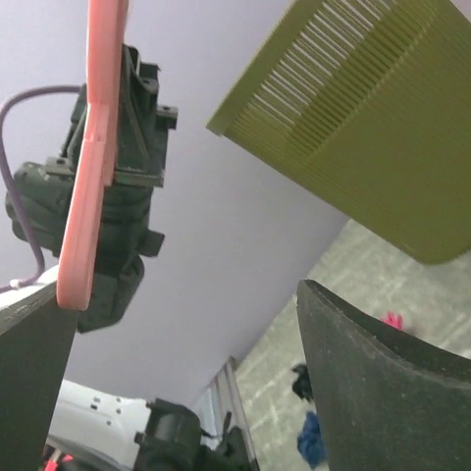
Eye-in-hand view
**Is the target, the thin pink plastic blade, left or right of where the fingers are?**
left

